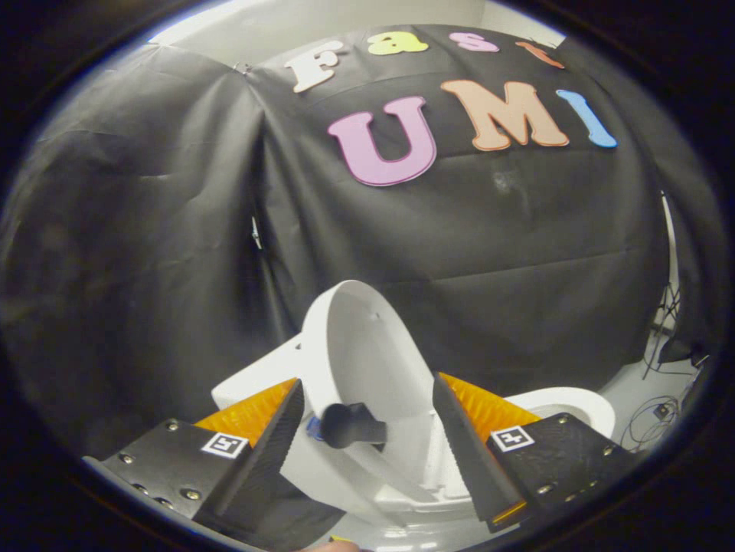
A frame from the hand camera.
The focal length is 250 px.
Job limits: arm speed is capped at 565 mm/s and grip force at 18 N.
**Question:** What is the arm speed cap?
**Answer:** The arm speed is capped at 565 mm/s.

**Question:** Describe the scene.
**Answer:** A wide-angle camera looks past two gripper jaws towards a white object resembling a toilet with raised parts. Behind it hangs a dark cloth backdrop decorated with colourful letters. Some loose cables lie off to the right.

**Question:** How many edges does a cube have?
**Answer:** A cube has twelve edges.

**Question:** Who's farther from the camera here, the spot at pixel (358,133) or the spot at pixel (574,297)?
**Answer:** the spot at pixel (358,133)

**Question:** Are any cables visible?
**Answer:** Yes, there are dark cables at the right side of the photo.

**Question:** How far into the scene is the spot at pixel (183,161), counting from the camera?
**Answer:** 20.3 inches

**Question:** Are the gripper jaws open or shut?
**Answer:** Open

